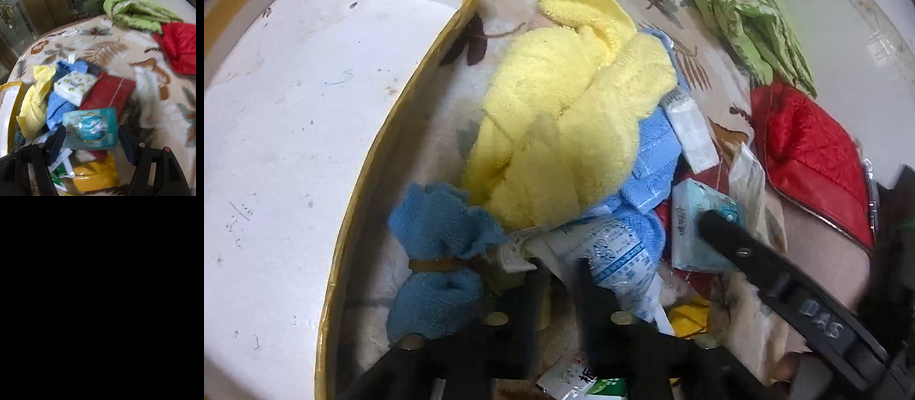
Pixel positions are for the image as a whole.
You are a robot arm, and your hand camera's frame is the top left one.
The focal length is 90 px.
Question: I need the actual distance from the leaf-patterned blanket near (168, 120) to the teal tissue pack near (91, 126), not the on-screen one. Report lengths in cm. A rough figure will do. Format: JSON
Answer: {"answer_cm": 16}

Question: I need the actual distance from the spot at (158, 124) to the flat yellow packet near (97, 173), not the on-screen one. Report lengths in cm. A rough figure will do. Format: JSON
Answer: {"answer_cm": 14}

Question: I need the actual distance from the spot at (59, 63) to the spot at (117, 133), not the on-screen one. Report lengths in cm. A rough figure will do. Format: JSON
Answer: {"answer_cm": 17}

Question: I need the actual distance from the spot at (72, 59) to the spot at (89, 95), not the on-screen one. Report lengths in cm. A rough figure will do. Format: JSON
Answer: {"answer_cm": 10}

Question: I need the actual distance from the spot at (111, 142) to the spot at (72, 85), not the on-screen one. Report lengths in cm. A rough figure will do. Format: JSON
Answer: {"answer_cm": 10}

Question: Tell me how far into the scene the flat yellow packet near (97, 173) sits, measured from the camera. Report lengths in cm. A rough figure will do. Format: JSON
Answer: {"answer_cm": 11}

